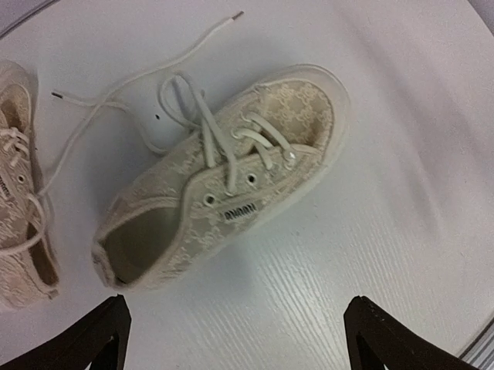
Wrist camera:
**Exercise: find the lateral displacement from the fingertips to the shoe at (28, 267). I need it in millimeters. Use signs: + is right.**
-179

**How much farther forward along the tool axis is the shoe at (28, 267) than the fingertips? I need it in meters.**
0.052

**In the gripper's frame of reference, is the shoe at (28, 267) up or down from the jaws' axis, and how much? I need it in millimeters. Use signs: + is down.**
49

